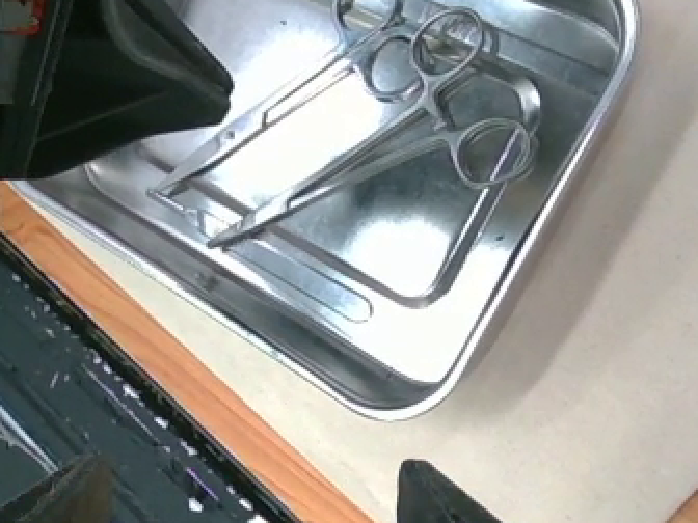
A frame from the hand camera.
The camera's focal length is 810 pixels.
The tray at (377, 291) lies roughly 18.6 cm from the fingertips.
